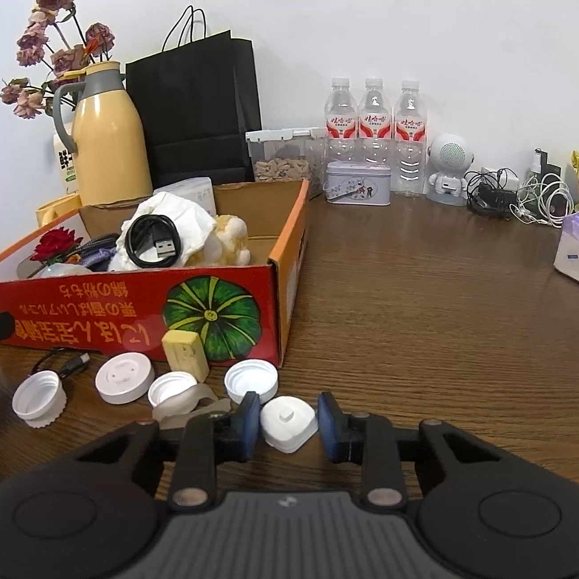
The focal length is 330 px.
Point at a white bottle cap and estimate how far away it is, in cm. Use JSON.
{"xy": [257, 377], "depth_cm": 18.3}
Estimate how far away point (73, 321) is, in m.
0.197
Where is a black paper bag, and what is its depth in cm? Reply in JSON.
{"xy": [195, 95], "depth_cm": 47.3}
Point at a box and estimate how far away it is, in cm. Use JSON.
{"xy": [118, 312], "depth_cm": 18.7}
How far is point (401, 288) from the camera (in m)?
0.276
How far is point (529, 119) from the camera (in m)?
0.428
